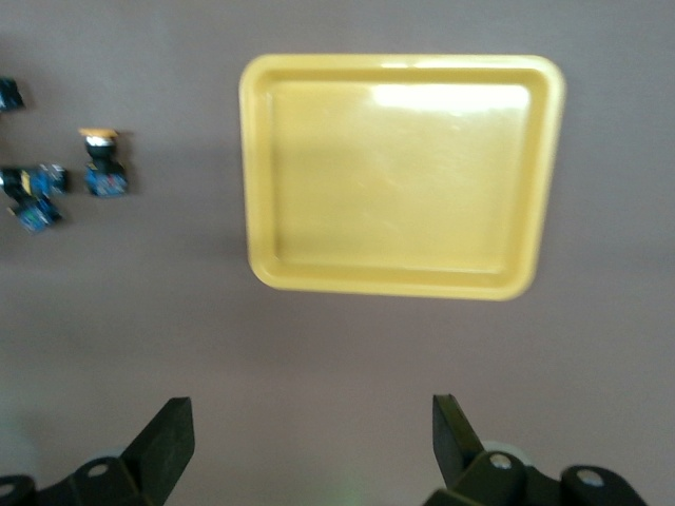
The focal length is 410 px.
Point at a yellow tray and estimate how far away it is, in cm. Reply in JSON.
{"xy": [397, 169], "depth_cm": 47.0}
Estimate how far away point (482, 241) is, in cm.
48.6
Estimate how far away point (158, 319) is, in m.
0.572
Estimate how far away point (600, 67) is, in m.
0.414
